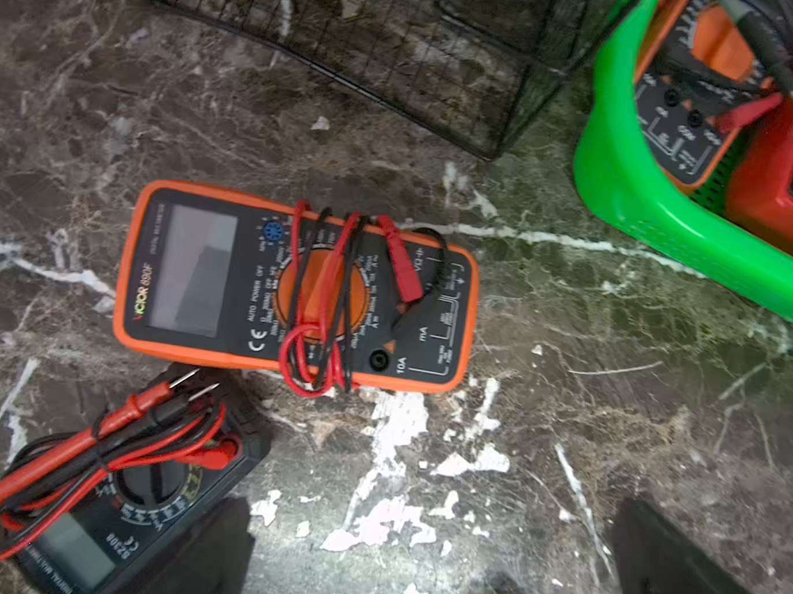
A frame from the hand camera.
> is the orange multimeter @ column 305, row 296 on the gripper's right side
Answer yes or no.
No.
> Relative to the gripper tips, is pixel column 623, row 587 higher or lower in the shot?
Lower.
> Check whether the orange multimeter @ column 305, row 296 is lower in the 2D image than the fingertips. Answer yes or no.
No.
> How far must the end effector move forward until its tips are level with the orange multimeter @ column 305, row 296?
105 mm.
